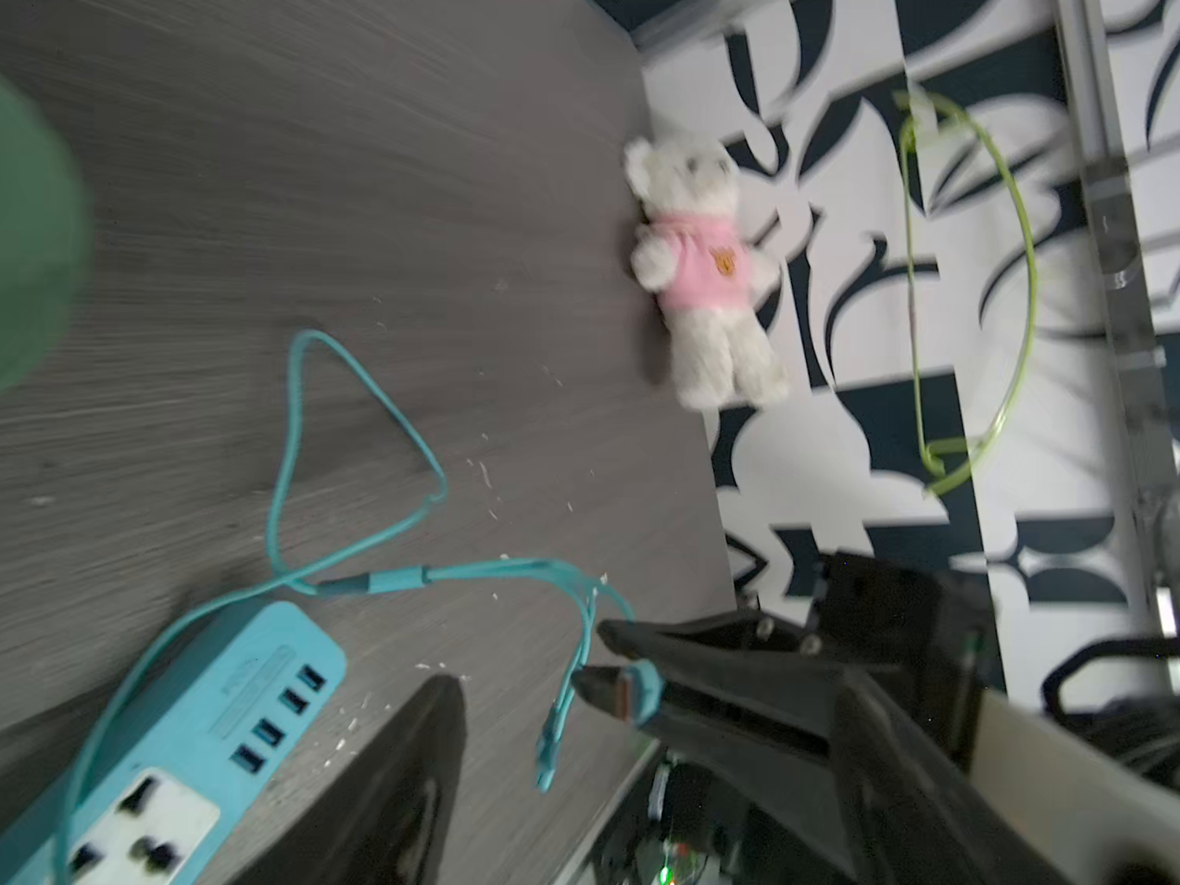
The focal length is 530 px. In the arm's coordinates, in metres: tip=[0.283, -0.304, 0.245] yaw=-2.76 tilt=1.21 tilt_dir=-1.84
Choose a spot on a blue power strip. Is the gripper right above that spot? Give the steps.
Blue power strip: at (206, 735)
Where the gripper would land: (151, 666)
Offset right in the image ≈ 0.014 m
Offset up in the image ≈ -0.022 m
Image right, in the arm's axes = (cos(yaw), sin(yaw)) = (cos(-2.76), sin(-2.76)) = (-0.928, -0.372)
Image up, in the arm's axes = (-sin(yaw), cos(yaw)) = (0.372, -0.928)
Move = offset right * image right + offset up * image up = 0.014 * (-0.928, -0.372) + (-0.022) * (0.372, -0.928) = (-0.021, 0.015) m
New position = tip + move = (0.283, -0.304) + (-0.021, 0.015) = (0.262, -0.289) m
Length of the move = sqrt((-0.021)^2 + 0.015^2) = 0.026 m
Lined up (within 0.02 m)? 0.026 >= 0.02, so no
